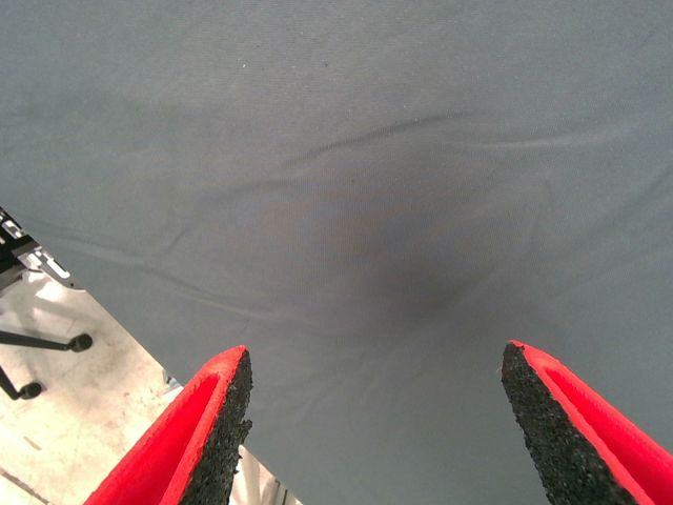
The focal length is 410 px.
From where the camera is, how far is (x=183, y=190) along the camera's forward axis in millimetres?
253

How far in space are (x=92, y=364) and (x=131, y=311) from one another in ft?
5.425

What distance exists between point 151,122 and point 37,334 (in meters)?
1.799

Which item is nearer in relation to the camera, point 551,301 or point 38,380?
point 551,301

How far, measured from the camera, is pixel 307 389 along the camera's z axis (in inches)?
12.52

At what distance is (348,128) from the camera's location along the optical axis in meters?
0.228

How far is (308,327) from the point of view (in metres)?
0.291

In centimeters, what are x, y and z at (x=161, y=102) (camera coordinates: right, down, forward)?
(-10.2, -9.0, 23.0)

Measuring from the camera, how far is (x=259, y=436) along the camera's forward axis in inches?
13.67

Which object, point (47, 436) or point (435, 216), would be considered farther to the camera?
point (47, 436)

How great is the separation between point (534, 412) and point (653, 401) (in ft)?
0.957

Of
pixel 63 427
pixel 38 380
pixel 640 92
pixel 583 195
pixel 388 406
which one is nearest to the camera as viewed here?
pixel 640 92

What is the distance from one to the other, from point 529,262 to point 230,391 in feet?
0.733

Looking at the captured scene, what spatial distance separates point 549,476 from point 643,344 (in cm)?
25.7

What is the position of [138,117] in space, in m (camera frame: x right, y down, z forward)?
(-0.118, -0.084, 0.235)

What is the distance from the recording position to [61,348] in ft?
5.043

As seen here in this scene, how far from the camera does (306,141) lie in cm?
23.3

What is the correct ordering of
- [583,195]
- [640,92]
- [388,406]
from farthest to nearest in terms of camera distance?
[388,406] → [583,195] → [640,92]

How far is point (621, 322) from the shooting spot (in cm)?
26.7

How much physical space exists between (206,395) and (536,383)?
0.067 meters

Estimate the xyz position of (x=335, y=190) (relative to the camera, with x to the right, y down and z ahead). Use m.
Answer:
(-0.003, -0.042, 0.245)

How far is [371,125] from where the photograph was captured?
226 millimetres
